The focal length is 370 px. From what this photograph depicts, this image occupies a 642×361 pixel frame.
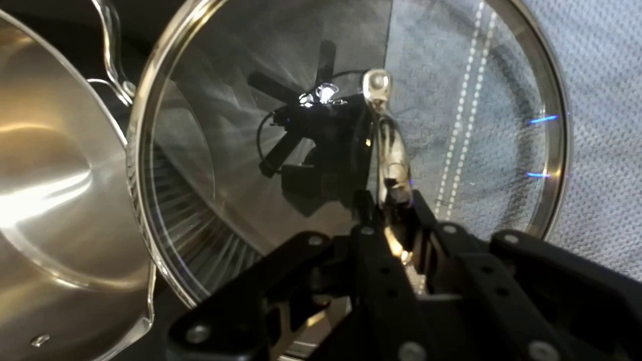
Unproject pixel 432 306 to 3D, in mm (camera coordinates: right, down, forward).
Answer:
(28, 32, 94)

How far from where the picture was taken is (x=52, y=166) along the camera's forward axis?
335mm

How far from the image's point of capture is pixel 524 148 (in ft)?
0.861

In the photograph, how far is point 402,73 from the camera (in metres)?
0.262

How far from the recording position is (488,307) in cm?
8.4

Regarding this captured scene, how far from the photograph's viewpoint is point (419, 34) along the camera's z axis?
0.829 ft

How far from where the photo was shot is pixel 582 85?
246 millimetres

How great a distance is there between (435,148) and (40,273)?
1.206 ft

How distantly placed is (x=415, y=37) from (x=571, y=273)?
195 mm

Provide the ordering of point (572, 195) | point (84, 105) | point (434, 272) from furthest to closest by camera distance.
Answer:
point (84, 105) → point (572, 195) → point (434, 272)

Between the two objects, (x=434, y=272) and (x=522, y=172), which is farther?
(x=522, y=172)

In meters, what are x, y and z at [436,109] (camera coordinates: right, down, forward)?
(0.081, -0.052, 0.265)

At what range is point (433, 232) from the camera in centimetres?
13.1

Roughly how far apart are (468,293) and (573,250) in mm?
239

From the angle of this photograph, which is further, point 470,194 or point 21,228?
point 21,228

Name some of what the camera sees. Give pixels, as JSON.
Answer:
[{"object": "lid", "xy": [346, 130]}]

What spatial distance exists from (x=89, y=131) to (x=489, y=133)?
333 millimetres

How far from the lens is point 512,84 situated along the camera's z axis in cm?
25.2
